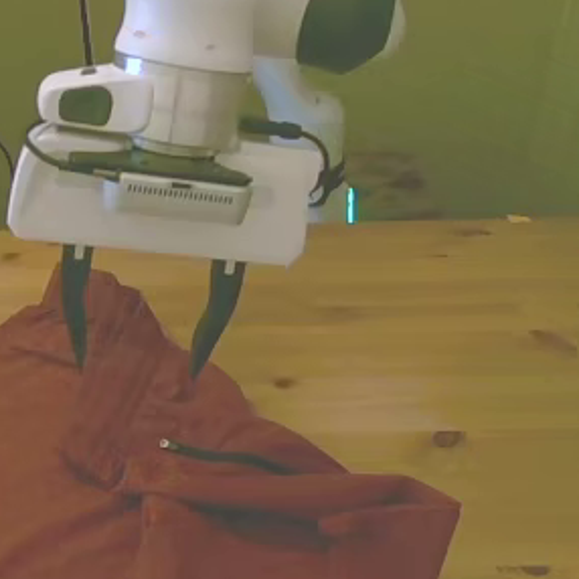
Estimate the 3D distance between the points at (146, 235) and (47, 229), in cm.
6.5
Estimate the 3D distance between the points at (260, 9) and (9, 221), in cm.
21.6
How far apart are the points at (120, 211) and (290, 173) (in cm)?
11.5
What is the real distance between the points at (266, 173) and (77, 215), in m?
0.13
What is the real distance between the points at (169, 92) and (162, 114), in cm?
1.4
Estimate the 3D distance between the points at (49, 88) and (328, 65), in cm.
19.1
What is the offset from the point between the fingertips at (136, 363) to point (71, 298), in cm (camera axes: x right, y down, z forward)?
-4.2, -4.8, -4.0
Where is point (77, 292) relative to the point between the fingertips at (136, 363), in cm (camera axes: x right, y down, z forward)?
-3.8, -5.3, -4.1
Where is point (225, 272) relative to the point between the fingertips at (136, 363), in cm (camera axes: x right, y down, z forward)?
6.4, -6.7, -3.0
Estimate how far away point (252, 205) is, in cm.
52.6
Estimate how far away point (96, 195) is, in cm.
50.7
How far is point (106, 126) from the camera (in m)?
0.47
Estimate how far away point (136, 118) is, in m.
0.47
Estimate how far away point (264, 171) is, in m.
0.52
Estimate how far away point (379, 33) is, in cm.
52.7
